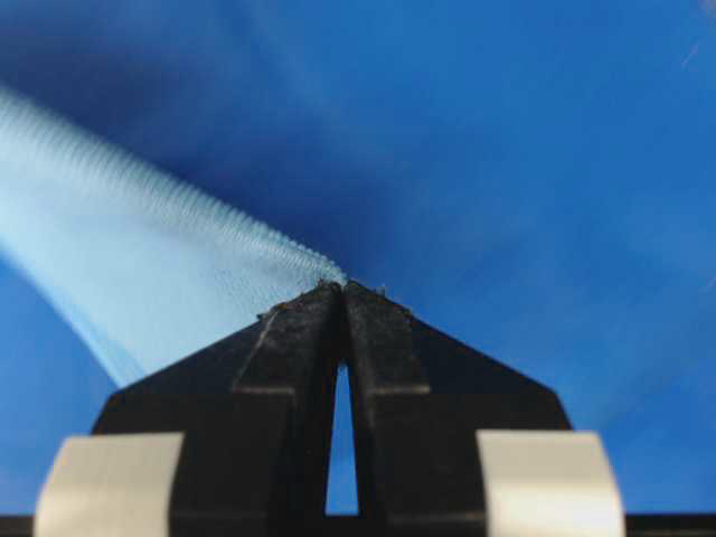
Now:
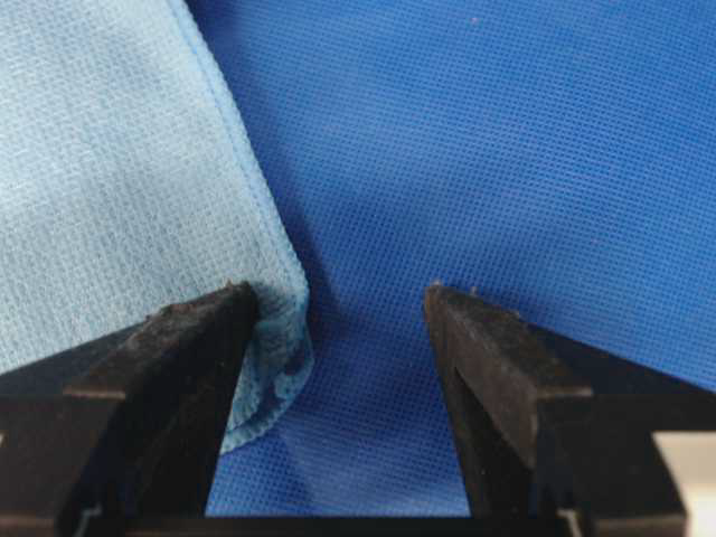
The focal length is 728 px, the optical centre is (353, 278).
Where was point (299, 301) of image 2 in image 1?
moved
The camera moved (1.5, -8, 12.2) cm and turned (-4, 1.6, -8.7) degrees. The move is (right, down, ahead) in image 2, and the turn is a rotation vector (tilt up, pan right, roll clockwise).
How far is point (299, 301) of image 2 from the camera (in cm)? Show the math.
In image 1: it moved, so can't triangulate
Depth ~ 15.8 cm
